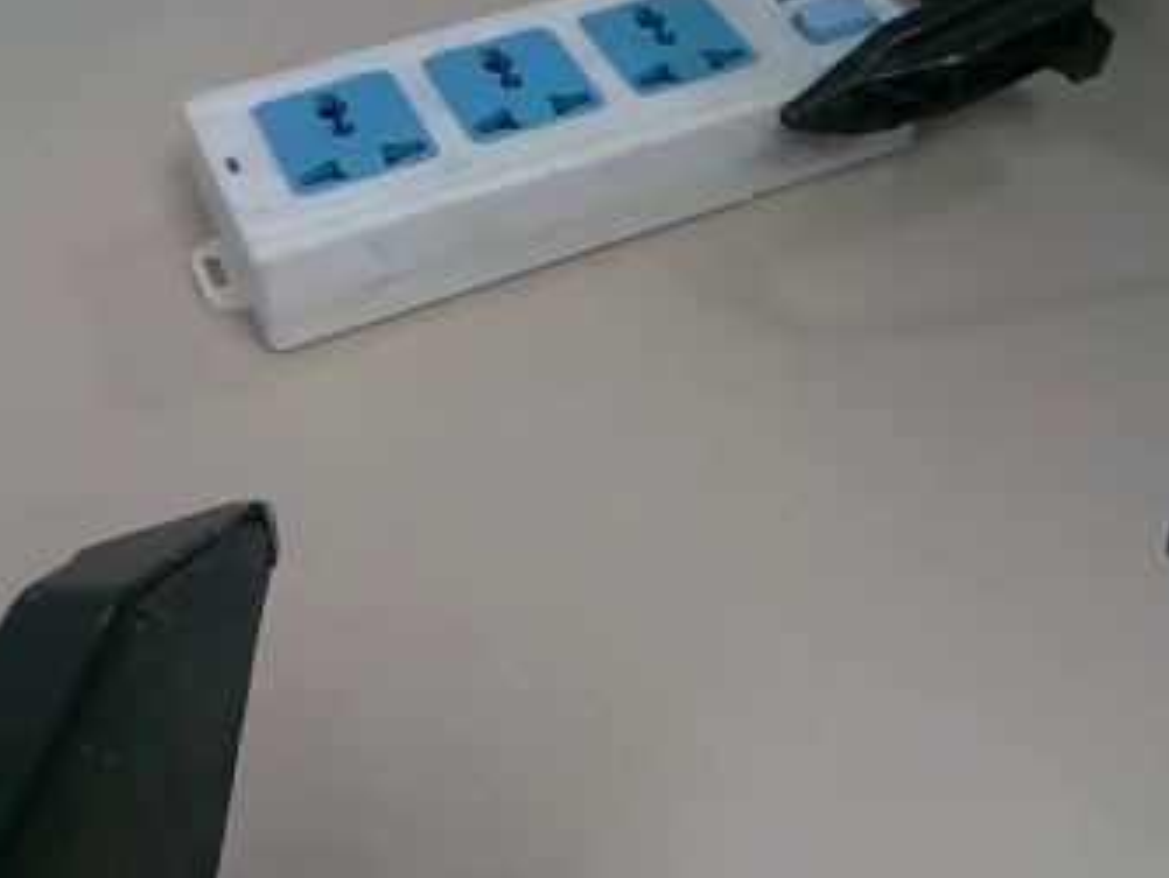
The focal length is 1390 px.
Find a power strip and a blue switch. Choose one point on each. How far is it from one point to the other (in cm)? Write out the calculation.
Power strip: pixel (379, 183), depth ~ 30.1 cm
Blue switch: pixel (831, 19), depth ~ 33.8 cm
Offset in the image plane ~ 11.5 cm
Depth offset = 33.8 - 30.1 = 3.7 cm
Distance = sqrt(offset in the image plane**2 + depth offset**2) = sqrt(11.5**2 + 3.7**2) = 12.1 cm
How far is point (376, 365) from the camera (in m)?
0.31
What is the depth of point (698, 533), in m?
0.29
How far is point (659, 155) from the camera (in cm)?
31.9
